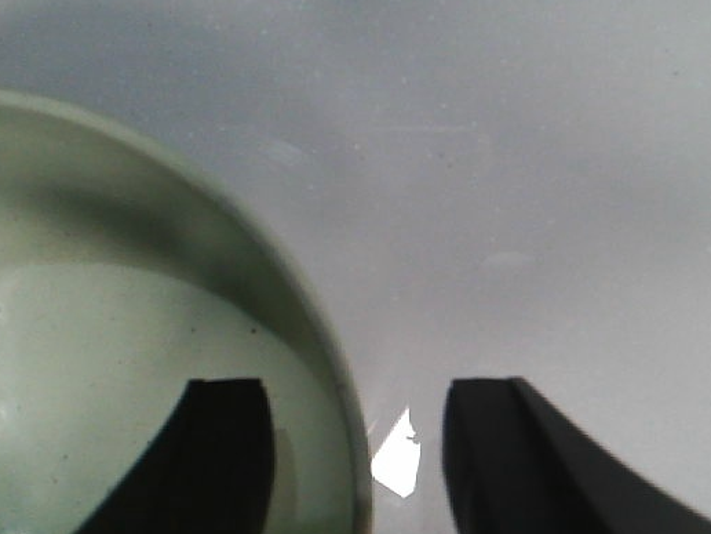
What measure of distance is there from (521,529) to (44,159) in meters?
0.121

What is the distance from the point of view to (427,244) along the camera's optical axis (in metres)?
0.166

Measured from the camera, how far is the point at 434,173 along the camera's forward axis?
16.4 centimetres

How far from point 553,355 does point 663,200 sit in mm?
44

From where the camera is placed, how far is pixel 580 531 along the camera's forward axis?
0.081m

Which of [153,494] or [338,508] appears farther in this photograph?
[338,508]

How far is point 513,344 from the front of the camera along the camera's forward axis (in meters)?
0.168

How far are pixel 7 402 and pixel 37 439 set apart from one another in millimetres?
12

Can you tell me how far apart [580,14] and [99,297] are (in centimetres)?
12.9

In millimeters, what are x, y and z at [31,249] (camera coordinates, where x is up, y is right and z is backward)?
(4, -75, -157)

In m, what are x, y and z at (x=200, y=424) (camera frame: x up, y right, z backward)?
(-0.023, -0.023, -0.100)

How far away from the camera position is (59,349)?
0.535ft

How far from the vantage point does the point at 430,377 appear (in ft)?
0.563

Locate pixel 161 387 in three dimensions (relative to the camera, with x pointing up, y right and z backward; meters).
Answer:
(-0.029, -0.046, -0.163)

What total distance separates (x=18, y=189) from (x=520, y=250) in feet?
0.380

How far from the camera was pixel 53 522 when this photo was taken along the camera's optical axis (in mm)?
166

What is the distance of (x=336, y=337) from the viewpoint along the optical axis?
0.563 ft

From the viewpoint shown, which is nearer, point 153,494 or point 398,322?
point 153,494

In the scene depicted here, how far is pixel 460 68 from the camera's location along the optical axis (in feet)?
0.524

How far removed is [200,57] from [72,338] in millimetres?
74
